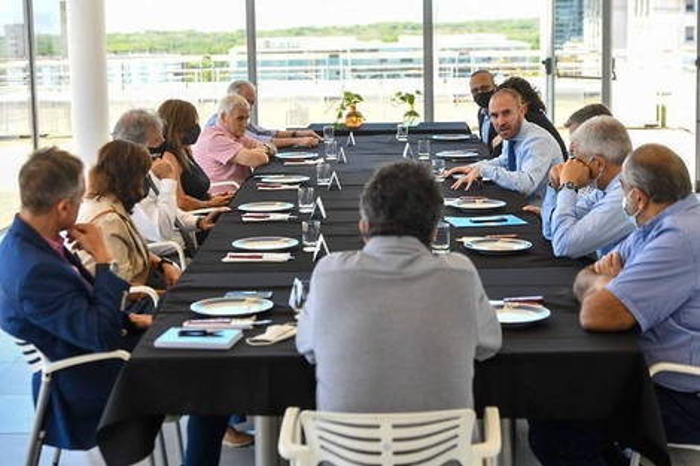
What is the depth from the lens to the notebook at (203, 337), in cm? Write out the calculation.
Edge pixels: (157, 338), (240, 340)
True size across the view ~ 21.6 cm
Size in the image = sqrt((240 - 157)**2 + (340 - 338)**2) = 83 px
Focal length ~ 1160 px
Distance = focal length * true size / size in the image = 1160 * 21.6 / 83 = 301.9 cm
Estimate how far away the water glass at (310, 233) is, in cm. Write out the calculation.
Edge pixels: (310, 219), (310, 246)
True size across the view ~ 10.2 cm
Size in the image = 246 - 219 = 27 px
Distance = focal length * true size / size in the image = 1160 * 10.2 / 27 = 438.2 cm
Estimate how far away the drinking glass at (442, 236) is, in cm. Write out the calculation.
Edge pixels: (442, 220), (440, 252)
True size across the view ~ 11.0 cm
Size in the image = sqrt((442 - 440)**2 + (252 - 220)**2) = 32 px
Distance = focal length * true size / size in the image = 1160 * 11.0 / 32 = 398.8 cm
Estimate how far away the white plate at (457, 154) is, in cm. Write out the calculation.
Edge pixels: (435, 154), (478, 154)
True size across the view ~ 28.7 cm
Size in the image = 478 - 435 = 43 px
Distance = focal length * true size / size in the image = 1160 * 28.7 / 43 = 774.2 cm
